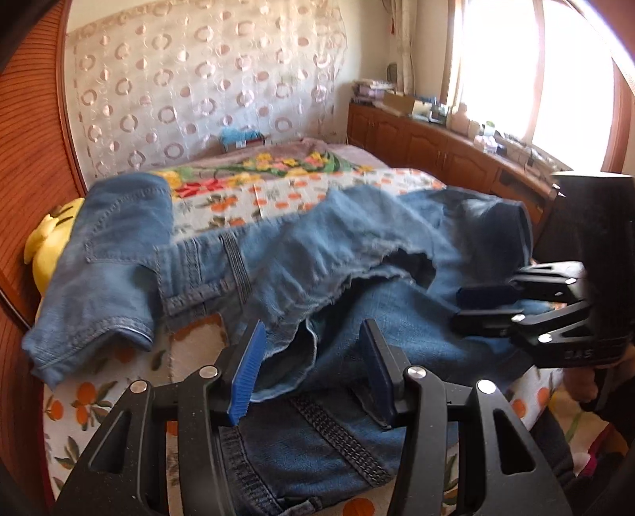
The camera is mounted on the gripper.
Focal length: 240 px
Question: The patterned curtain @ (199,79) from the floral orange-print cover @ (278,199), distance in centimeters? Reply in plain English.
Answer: Straight-line distance, the patterned curtain @ (199,79) to the floral orange-print cover @ (278,199): 175.2 cm.

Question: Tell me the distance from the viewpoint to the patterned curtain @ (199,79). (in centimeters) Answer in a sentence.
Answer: The estimated depth of the patterned curtain @ (199,79) from the camera is 126.5 cm.

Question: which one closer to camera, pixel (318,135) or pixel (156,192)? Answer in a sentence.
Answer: Of pixel (156,192) and pixel (318,135), the one nearer the lens is pixel (156,192).

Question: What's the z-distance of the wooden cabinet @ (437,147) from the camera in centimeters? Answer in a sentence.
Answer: In camera coordinates, the wooden cabinet @ (437,147) has a depth of 128.6 cm.

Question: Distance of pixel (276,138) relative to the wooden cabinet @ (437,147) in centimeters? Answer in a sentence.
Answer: The estimated distance from pixel (276,138) to the wooden cabinet @ (437,147) is 127.0 cm.

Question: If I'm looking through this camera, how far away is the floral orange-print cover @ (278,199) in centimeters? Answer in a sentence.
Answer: Seen from the camera, the floral orange-print cover @ (278,199) lies at a depth of 34.7 cm.

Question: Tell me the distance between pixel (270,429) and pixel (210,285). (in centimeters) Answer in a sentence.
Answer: The Euclidean distance from pixel (270,429) to pixel (210,285) measures 11.6 cm.

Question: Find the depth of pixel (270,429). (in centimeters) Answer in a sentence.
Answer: As far as I can tell, pixel (270,429) is 10.8 cm from the camera.

